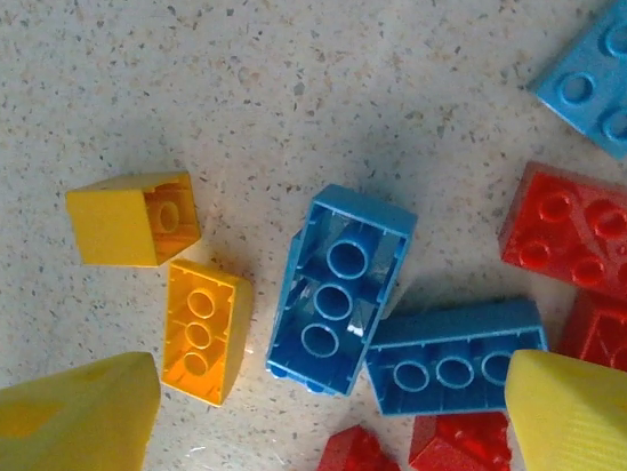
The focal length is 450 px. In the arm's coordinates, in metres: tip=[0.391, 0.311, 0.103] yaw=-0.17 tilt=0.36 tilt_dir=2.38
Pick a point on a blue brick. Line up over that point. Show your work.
Blue brick: pixel (435, 362)
Going straight down, the gripper lands at: (376, 283)
Offset right in the picture ≈ 0.018 m
Offset up in the picture ≈ -0.038 m
Picture right, in the arm's axes = (cos(yaw), sin(yaw)) = (cos(-0.17), sin(-0.17)) = (0.986, -0.169)
Picture up, in the arm's axes = (-sin(yaw), cos(yaw)) = (0.169, 0.986)
Move = offset right × picture right + offset up × picture up = 0.018 × (0.986, -0.169) + (-0.038) × (0.169, 0.986) = (0.011, -0.041) m
New position = tip + move = (0.391, 0.311) + (0.011, -0.041) = (0.402, 0.270) m
Length of the move = √(0.011² + (-0.041)²) = 0.042 m
Lined up already (within 0.02 m)? 0.042 ≥ 0.02, so no
